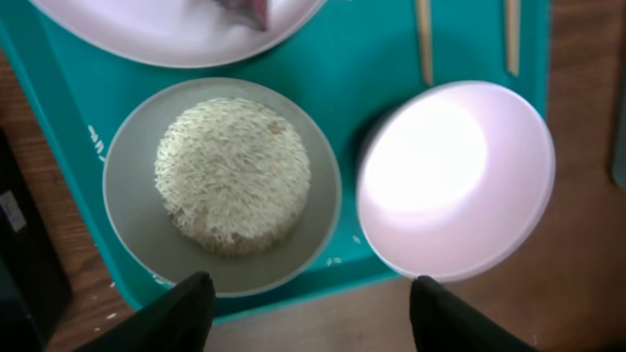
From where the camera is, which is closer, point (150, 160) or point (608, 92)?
point (150, 160)

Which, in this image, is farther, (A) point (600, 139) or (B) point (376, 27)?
(A) point (600, 139)

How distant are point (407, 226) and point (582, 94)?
16.5cm

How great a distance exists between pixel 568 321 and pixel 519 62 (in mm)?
254

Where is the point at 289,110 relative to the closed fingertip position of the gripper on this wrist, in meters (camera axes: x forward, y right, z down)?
(0.078, -0.013, -0.070)

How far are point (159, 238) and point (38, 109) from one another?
0.315ft

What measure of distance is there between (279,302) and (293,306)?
29 mm

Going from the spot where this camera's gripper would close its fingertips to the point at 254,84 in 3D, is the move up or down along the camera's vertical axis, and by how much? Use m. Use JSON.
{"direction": "up", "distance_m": 0.082}

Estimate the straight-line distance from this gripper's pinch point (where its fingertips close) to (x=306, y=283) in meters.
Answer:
0.147

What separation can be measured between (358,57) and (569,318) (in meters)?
0.315

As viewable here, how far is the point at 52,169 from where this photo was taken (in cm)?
19.5

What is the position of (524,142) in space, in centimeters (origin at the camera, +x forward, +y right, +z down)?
(18.9, 12.6, -2.1)

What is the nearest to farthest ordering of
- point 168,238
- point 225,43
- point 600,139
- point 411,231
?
1. point 225,43
2. point 168,238
3. point 411,231
4. point 600,139

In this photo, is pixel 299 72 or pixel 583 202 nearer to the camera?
pixel 299 72

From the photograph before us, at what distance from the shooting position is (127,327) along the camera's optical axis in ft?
0.201

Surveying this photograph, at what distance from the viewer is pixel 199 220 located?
0.659 ft

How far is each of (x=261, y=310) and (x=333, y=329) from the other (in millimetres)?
72

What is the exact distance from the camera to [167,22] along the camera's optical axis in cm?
17.4

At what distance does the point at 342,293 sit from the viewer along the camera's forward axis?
0.832 ft

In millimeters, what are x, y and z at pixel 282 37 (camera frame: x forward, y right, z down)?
(172, -17, -76)

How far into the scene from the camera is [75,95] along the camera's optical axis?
0.184 meters

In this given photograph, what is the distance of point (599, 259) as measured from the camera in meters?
0.281

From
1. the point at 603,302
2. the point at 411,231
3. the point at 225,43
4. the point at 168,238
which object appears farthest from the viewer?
the point at 603,302

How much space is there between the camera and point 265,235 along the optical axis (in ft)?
0.675

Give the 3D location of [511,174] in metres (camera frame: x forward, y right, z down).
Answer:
(0.203, 0.127, -0.002)

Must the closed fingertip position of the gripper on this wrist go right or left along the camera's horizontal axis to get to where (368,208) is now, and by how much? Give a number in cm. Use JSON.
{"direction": "right", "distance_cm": 3.3}

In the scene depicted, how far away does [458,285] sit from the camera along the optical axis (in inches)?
10.55
